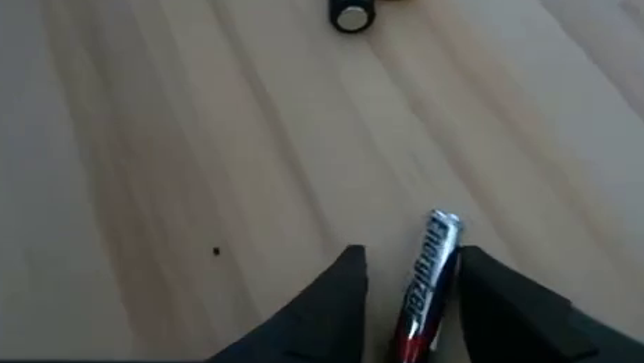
Q1. How far off is point 534,93 from whoever took this picture, in centimeters? A rough figure will do.
A1. 11 cm

Q2. What distance is there between point 235,100 and point 534,93, in centimeters? A rough figure will do.
A2. 8 cm

Q3. Camera distance of point 235,100, in centimeters? A rough figure will do.
A3. 12 cm

Q4. How far away from the viewer does point 449,36 sit, in centimeters? A rough figure will do.
A4. 12 cm

Q5. how about point 348,152, is it farther than 20 cm from the camera
Answer yes or no.
A5. no

Q6. I'd like the distance from the camera to point 20,47. Measure in centimeters. A rough figure will do.
A6. 13 cm

